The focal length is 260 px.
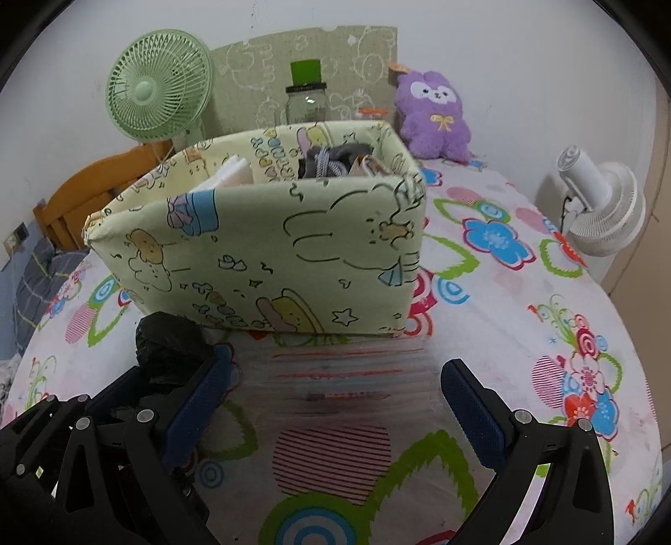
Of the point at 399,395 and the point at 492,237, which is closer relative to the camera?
the point at 399,395

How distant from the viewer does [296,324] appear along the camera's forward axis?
0.474ft

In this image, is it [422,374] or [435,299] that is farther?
[435,299]

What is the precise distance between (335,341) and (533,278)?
0.586 feet

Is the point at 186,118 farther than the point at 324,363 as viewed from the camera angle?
Yes

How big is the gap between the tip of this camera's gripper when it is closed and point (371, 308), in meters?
0.031

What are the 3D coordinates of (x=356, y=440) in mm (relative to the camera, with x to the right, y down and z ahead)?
(11, 75, 110)

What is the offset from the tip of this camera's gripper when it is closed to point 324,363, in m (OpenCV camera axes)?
(-0.006, 0.007, 0.014)

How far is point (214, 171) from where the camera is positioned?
0.223 m

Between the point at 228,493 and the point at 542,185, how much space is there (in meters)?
0.878

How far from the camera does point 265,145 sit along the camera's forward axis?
0.670 ft

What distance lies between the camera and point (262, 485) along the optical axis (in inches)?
3.72

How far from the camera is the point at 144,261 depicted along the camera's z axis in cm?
11.5

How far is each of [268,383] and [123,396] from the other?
0.287 feet

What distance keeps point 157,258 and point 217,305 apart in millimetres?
45

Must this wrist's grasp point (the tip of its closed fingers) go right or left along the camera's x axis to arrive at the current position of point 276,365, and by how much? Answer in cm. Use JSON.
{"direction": "left", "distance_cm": 3.4}

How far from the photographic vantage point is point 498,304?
0.161 meters

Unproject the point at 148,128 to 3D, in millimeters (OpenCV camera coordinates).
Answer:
(-309, -265, 286)

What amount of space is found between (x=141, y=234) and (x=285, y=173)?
153mm

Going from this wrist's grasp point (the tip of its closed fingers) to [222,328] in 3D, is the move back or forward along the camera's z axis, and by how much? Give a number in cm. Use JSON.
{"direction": "forward", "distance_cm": 3.5}

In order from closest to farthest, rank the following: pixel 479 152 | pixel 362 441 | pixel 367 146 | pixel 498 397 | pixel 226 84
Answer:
pixel 498 397, pixel 362 441, pixel 367 146, pixel 226 84, pixel 479 152

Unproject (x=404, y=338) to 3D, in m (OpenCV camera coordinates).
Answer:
(0.043, 0.031, 0.151)

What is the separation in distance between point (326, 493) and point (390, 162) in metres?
0.174

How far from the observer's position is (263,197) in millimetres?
89

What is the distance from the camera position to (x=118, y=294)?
20.3cm

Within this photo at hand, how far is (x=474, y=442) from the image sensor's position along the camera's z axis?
70mm

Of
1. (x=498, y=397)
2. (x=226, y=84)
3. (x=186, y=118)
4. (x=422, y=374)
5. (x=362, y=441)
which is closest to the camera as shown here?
(x=498, y=397)
